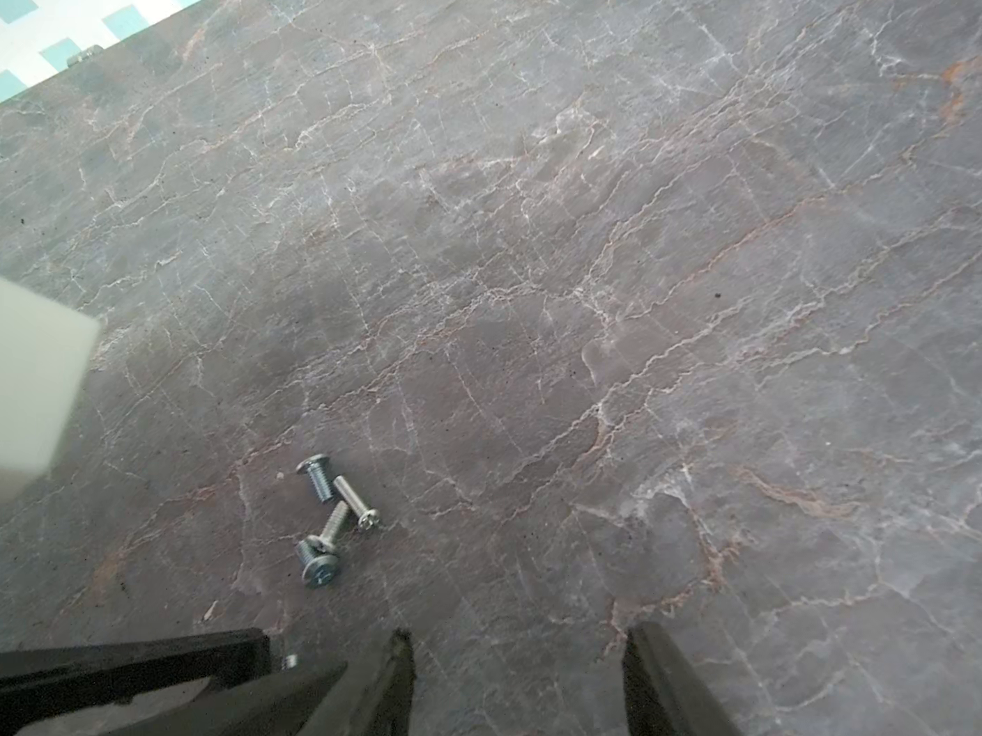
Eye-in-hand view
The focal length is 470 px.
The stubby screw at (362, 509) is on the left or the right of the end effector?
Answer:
left
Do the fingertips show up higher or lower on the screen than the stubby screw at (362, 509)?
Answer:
lower
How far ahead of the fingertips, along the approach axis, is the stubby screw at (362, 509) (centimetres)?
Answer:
6.7
